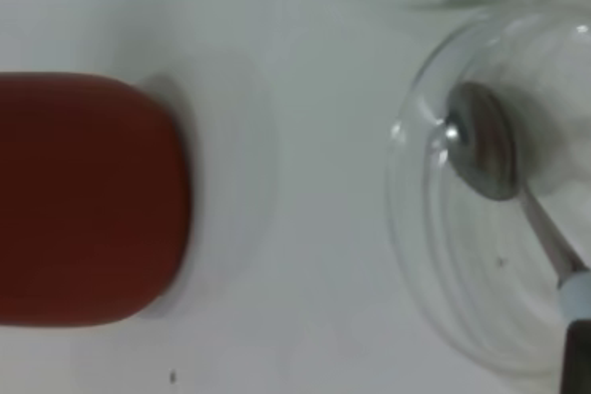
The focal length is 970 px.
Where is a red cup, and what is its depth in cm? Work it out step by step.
Location: (50, 198)
Edges: (41, 74), (41, 326)
Apparent span = 326 - 74 = 252 px
Actual span ≈ 8.7 cm
Depth = focal length × actual span / apparent span = 970 × 8.7 / 252 = 33.5 cm
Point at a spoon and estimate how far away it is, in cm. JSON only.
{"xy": [489, 145], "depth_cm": 21.5}
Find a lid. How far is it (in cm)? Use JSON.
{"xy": [424, 211], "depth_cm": 24.1}
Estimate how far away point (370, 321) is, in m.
0.257
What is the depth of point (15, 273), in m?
0.312
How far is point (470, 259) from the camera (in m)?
0.227
